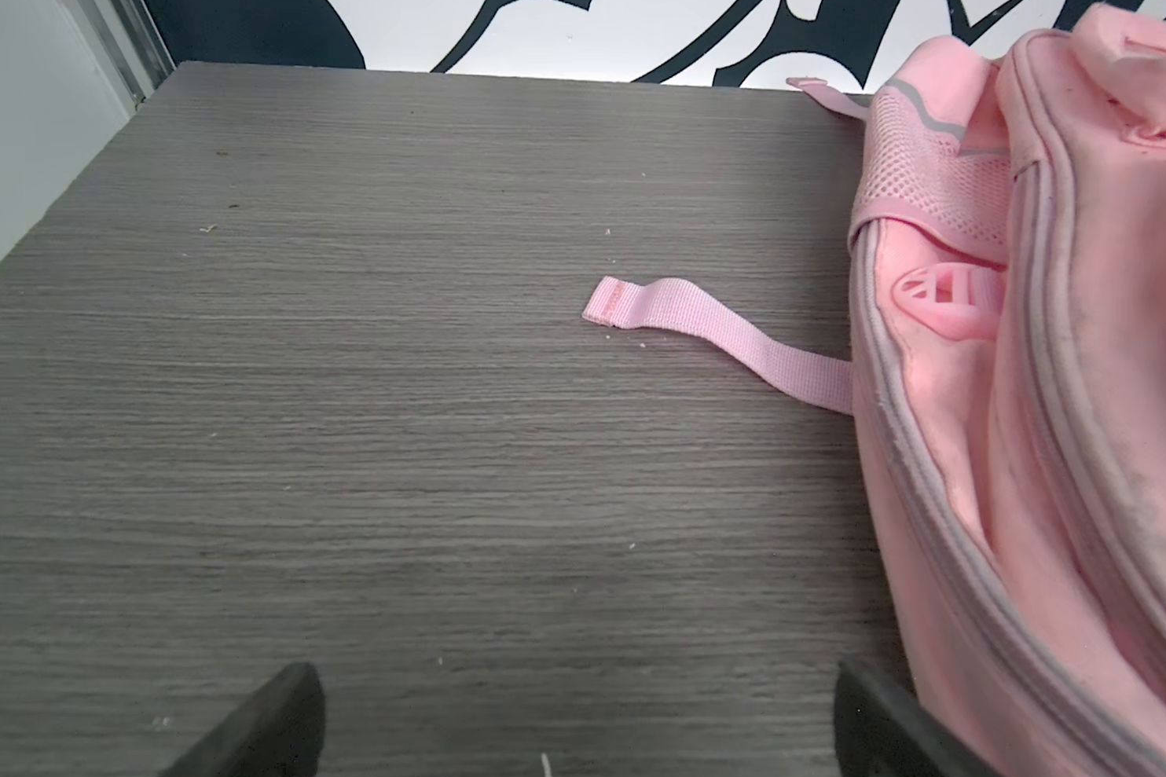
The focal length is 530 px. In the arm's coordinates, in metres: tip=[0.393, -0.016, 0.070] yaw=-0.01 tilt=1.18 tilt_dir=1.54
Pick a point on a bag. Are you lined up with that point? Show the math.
Bag: at (1074, 388)
Going straight down, the gripper lands at: (556, 763)
Error right in the picture: about 0.130 m
Error up in the picture: about 0.065 m
Picture right, in the arm's axes = (cos(yaw), sin(yaw)) = (cos(-0.01), sin(-0.01)) = (1.000, -0.010)
Picture up, in the arm's axes = (-sin(yaw), cos(yaw)) = (0.010, 1.000)
Move = error right * picture right + error up * picture up = 0.130 * (1.000, -0.010) + 0.065 * (0.010, 1.000) = (0.131, 0.064) m
Goal = tip + move = (0.393, -0.016) + (0.131, 0.064) = (0.524, 0.048) m
Length of the move = sqrt(0.131^2 + 0.064^2) = 0.146 m
Lined up (within 0.02 m)? 0.146 >= 0.02, so no
